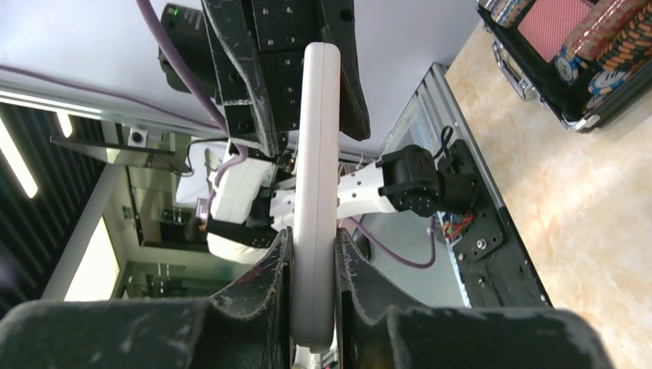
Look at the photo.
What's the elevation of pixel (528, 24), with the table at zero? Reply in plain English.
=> Pixel (528, 24) is 2.5 centimeters above the table.
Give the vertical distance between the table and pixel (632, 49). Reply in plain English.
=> Measured up from the table, pixel (632, 49) is at 4.3 centimeters.
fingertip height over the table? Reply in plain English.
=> The fingertips are 32.1 centimeters off the table.
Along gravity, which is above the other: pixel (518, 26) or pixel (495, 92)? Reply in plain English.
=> Of pixel (518, 26) and pixel (495, 92), pixel (518, 26) is higher.
